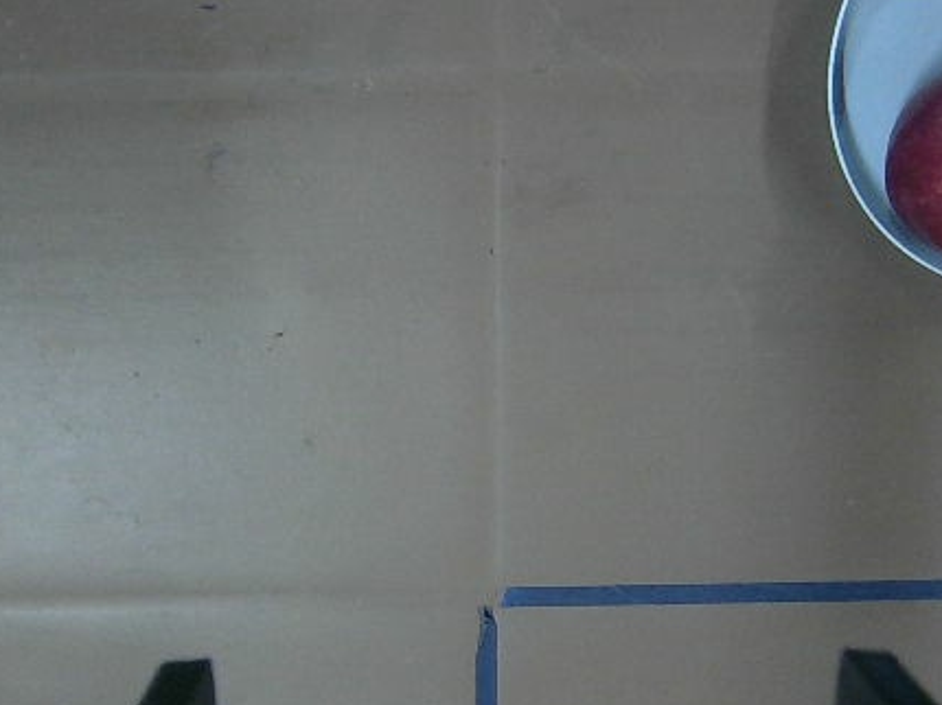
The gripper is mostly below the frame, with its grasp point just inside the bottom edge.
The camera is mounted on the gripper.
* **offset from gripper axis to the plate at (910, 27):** Right by 18 centimetres, up by 15 centimetres.
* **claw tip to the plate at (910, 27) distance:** 36 centimetres.
